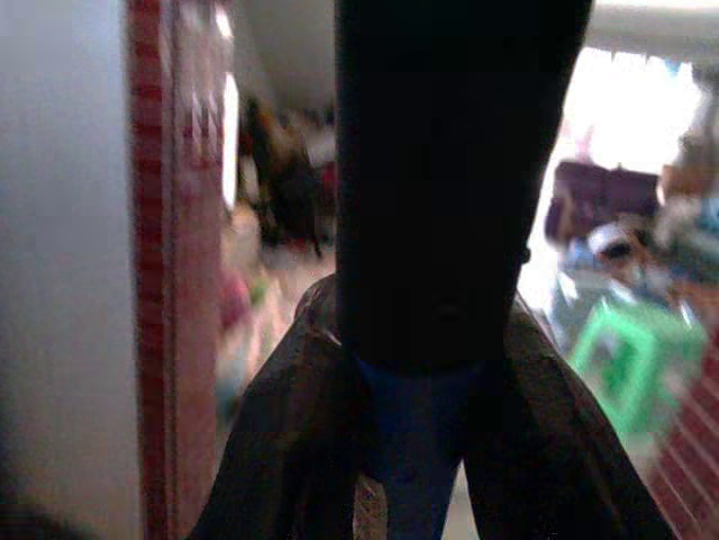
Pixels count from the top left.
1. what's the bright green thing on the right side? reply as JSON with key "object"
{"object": "plastic stool"}
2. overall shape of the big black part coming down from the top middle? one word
rectangular
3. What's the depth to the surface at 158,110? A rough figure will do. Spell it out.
sixty centimetres
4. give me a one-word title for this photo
Clutter
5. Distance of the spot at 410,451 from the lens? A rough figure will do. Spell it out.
seven centimetres
